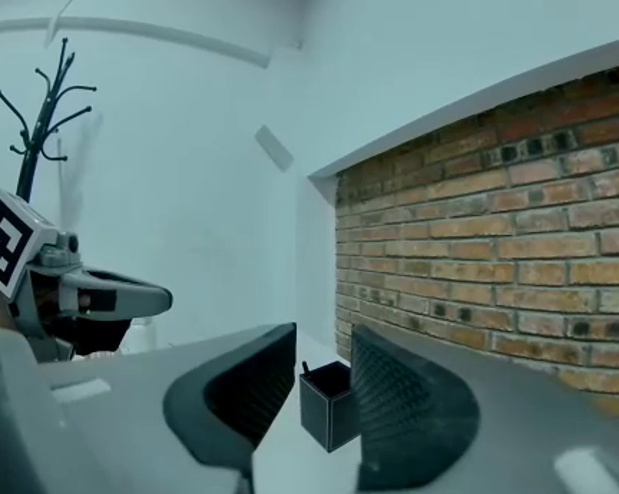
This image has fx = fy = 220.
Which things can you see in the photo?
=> I can see gripper fingers, a small open box, a second gripper with a black-and-white marker, a coat stand, pale walls and brickwork.
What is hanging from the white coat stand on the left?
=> The coat stand is black, not white, and nothing appears to be hanging from it.
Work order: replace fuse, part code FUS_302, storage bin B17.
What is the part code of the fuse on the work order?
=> The part code is FUS_302.
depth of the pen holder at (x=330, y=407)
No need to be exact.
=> The camera is 28 cm from the pen holder at (x=330, y=407).
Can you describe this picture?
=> A robot gripper's two dark fingers are on either side of a small black open-topped box, with another gripper at the left and a room with pale walls and a brick section behind.
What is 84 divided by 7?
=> It's 12.
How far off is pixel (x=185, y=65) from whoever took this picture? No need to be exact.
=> Depth: 74 cm.
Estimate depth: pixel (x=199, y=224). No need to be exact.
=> Looks like 83 cm.
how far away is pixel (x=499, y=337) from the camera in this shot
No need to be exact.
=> Approximately 40 cm.
